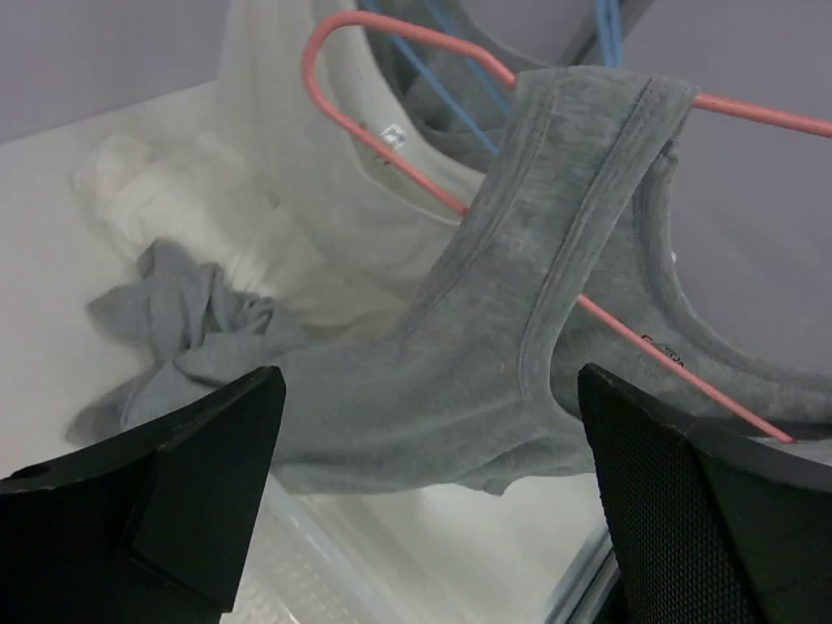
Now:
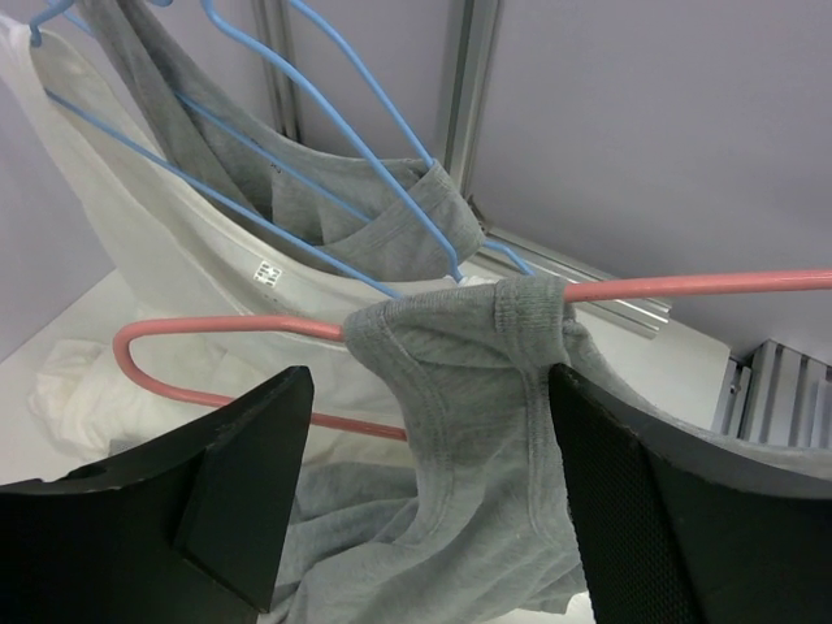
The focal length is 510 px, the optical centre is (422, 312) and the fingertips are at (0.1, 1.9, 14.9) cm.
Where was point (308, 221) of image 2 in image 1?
[443, 107]
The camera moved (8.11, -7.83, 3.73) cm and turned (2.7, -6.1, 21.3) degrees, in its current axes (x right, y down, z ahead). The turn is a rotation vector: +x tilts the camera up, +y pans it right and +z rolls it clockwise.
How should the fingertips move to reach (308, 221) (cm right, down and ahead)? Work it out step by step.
Same point in image 1: (443, 107)
Lens distortion: small
Corrected for the turn = (443, 107) rotated by (-2.7, 6.1, -21.3) degrees = (425, 130)
Disparity in x = 425 − 308 = 117 px
Pixels from centre = 425 − 422 = 3 px
Depth = (focal length × move right − pixels from centre × move ahead) / disparity = (510 × 8.11 − 3 × 3.73) / 117 = (4136.1 − 11.19) / 117 = 4124.91 / 117 = 35.3 cm
Right of the camera = (x − centre x) × depth / focal length = (308 − 422) × 35.3 / 510 = -7.9 cm
Down from the camera = (y − centre y) × depth / focal length = (221 − 312) × 35.3 / 510 = -6.3 cm
From the fingertips = (right, down, depth) − fingertips = (-7.9, -6.3, 35.3) − (0.1, 1.9, 14.9) = (-8.0, -8.2, 20.4) cm
Between the fingers? no
